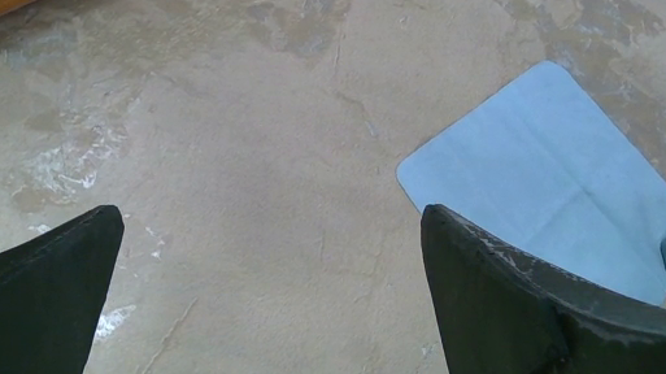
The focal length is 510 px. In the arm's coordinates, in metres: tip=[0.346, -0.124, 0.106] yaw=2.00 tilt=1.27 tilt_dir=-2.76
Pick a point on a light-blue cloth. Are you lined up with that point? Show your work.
Light-blue cloth: pixel (538, 166)
Where the gripper would land if it went straight down: (242, 268)
Offset right in the picture ≈ 0.159 m
Offset up in the picture ≈ 0.058 m
Picture right, in the arm's axes = (cos(yaw), sin(yaw)) = (cos(2.00), sin(2.00)) = (-0.416, 0.909)
Picture up, in the arm's axes = (-sin(yaw), cos(yaw)) = (-0.909, -0.416)
Move = offset right × picture right + offset up × picture up = 0.159 × (-0.416, 0.909) + 0.058 × (-0.909, -0.416) = (-0.119, 0.120) m
Goal = tip + move = (0.346, -0.124) + (-0.119, 0.120) = (0.227, -0.004) m
Distance to move = √((-0.119)² + 0.120²) = 0.169 m
Lined up (within 0.02 m)? 0.169 ≥ 0.02, so no
